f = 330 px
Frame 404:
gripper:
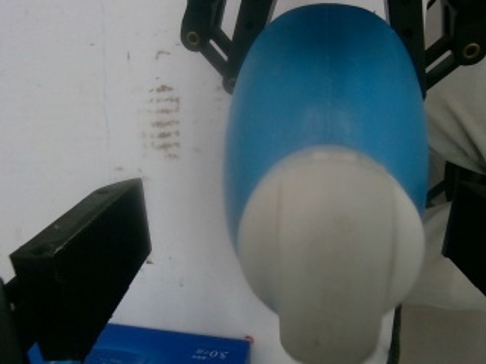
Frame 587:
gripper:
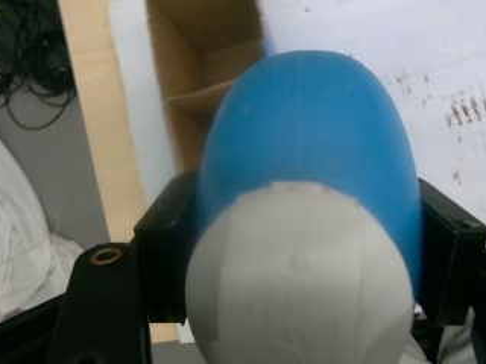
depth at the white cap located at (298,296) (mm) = 55
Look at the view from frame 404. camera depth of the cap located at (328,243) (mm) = 48
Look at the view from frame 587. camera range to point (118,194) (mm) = 514
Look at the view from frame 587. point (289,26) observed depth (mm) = 426
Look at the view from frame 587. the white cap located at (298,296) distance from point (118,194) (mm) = 500
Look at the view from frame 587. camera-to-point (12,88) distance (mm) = 1339
